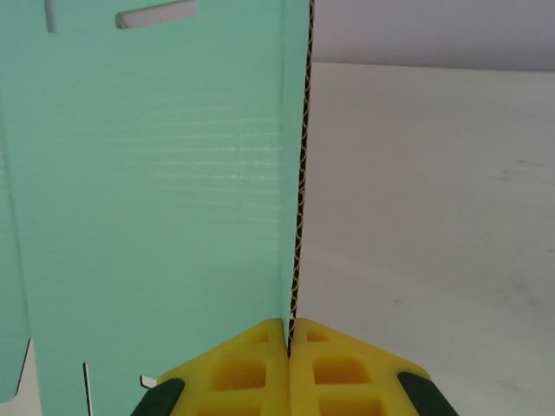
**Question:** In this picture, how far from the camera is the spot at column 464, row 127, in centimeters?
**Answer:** 38.6 centimeters

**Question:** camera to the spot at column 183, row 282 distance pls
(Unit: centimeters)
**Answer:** 10.7 centimeters

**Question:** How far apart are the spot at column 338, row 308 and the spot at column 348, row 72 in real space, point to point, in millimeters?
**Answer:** 348 millimeters

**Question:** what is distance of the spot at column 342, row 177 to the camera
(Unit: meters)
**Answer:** 0.404 meters

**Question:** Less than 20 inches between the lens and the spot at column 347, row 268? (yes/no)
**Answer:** Yes

